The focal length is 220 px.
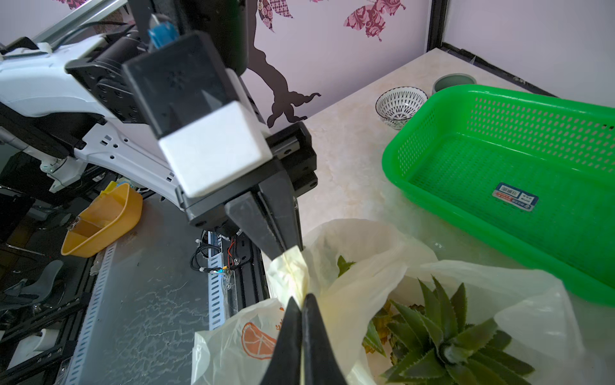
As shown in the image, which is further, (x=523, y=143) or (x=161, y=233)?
(x=161, y=233)

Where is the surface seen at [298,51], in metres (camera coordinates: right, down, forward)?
(-0.004, -0.359, 0.620)

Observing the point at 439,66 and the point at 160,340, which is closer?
the point at 160,340

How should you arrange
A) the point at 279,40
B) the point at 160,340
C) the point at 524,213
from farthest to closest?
the point at 279,40
the point at 160,340
the point at 524,213

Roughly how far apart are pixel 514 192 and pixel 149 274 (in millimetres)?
836

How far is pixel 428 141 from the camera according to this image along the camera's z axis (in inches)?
18.45

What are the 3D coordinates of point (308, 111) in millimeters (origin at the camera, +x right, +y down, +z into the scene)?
(30, -243, 760)

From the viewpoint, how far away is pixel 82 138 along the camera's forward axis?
31.0 centimetres

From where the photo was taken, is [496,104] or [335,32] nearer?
[496,104]

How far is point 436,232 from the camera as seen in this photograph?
0.397 metres

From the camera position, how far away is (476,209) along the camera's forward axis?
390 millimetres

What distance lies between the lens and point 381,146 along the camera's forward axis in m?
0.545

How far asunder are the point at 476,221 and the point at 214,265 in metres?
0.521

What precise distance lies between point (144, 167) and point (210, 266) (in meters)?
0.271

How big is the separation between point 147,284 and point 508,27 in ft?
3.484

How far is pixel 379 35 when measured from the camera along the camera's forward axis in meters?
0.647

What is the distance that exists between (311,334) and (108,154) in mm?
402

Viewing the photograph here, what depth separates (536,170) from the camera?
390 mm

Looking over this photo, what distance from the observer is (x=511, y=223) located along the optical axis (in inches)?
14.20

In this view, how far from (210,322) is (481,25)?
0.929 m

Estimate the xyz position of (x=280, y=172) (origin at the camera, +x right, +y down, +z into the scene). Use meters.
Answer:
(-0.013, -0.008, 0.138)

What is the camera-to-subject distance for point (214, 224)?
151 mm

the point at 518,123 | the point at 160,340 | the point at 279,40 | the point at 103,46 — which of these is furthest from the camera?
the point at 279,40
